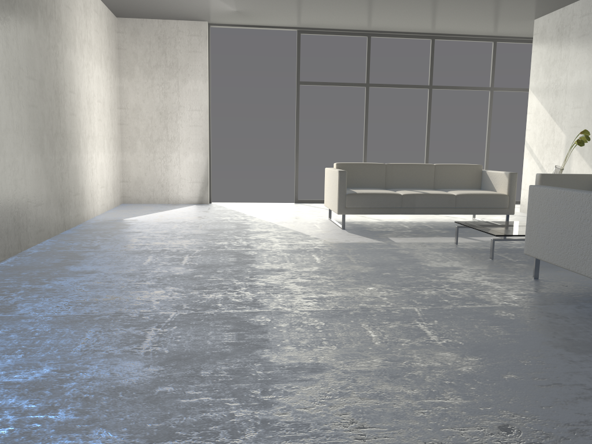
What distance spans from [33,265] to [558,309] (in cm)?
319

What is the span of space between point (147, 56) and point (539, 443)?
680 cm

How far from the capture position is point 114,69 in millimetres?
6744

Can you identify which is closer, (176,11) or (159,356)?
(159,356)

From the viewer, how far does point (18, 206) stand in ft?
12.3

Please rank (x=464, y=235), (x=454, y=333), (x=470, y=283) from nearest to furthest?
(x=454, y=333) < (x=470, y=283) < (x=464, y=235)

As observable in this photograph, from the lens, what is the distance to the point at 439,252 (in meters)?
4.05

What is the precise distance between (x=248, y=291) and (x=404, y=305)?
860 mm

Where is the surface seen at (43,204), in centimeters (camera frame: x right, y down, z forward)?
(-210, -15, 425)

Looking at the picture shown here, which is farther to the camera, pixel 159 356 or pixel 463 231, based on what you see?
pixel 463 231

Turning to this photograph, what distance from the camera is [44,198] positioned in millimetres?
4283

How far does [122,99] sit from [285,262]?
4526mm

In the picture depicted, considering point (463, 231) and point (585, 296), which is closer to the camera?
point (585, 296)

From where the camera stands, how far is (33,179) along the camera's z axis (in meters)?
4.05

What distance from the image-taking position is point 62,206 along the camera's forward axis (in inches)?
186

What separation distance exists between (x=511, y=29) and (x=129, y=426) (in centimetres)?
743

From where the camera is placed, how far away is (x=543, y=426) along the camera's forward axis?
1.49 m

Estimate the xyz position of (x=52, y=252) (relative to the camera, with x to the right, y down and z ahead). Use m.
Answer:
(-1.82, 0.23, 3.83)

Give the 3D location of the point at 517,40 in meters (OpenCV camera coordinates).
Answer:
(3.31, -2.72, 7.67)

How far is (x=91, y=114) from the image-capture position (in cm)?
567

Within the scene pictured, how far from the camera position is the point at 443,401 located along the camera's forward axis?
5.36 feet

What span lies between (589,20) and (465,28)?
5.98ft

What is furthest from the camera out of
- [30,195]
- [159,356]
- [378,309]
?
[30,195]
